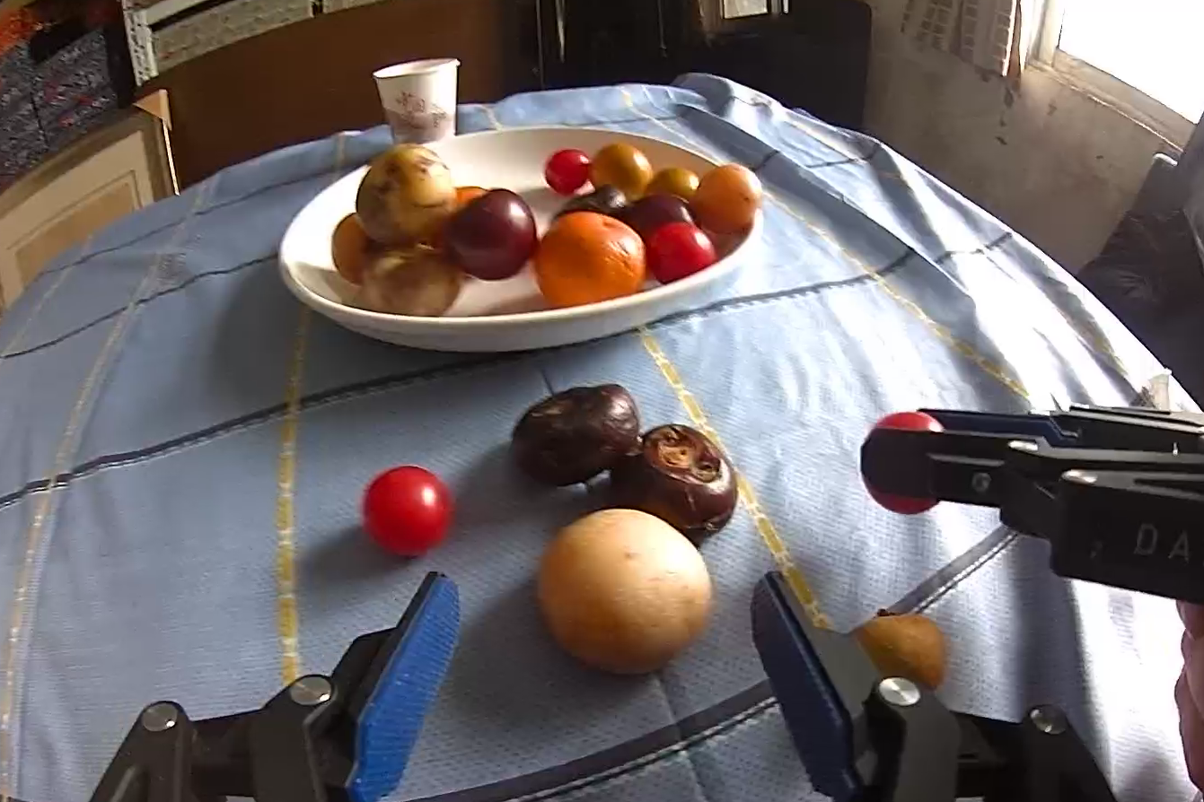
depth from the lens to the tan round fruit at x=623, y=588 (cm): 13.0
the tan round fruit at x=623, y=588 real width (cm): 4.3
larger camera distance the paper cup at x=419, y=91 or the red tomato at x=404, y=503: paper cup
